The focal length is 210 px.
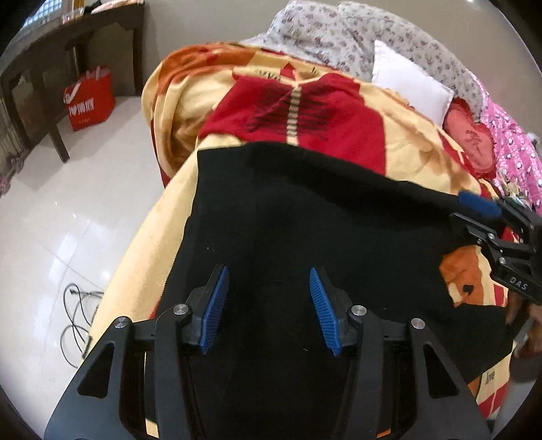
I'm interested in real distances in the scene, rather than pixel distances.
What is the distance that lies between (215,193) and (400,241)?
0.182 m

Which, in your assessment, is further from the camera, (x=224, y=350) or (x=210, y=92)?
(x=210, y=92)

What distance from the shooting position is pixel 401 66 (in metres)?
0.497

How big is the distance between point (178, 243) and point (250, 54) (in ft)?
1.472

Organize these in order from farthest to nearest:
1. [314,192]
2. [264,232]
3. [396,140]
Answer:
[396,140], [314,192], [264,232]

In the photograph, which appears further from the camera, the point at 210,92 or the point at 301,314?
the point at 210,92

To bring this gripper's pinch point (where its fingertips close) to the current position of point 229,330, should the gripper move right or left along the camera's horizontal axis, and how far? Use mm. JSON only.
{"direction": "left", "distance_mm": 26}

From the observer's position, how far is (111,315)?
0.111 m

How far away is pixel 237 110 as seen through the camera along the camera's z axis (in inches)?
9.48

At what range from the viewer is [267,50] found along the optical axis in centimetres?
44.0

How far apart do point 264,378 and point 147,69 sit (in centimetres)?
174.6

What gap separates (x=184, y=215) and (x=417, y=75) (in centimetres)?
90.9

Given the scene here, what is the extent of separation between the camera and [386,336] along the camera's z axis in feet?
0.209

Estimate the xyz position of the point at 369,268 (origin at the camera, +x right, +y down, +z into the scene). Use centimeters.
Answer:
(8.8, 4.1, 16.4)

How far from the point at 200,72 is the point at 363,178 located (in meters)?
0.336

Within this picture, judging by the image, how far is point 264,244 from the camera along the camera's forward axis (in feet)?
0.526

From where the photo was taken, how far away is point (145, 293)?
0.417 feet

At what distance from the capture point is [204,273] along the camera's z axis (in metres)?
0.137

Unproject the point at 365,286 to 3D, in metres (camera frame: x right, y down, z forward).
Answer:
(0.082, 0.055, 0.158)

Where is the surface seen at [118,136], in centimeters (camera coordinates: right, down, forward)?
(-86.0, -48.3, 89.2)

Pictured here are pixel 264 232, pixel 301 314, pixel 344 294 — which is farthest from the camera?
pixel 264 232

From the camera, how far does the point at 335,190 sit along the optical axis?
18.1 centimetres

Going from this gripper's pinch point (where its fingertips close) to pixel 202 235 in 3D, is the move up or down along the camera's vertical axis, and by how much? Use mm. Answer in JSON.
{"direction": "up", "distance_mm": 24}

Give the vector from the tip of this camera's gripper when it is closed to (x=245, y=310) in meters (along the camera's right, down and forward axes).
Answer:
(-0.016, 0.027, 0.005)

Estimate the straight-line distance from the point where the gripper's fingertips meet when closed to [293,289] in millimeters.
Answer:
32

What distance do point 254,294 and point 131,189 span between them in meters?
0.857

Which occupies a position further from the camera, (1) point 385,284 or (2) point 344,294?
(1) point 385,284
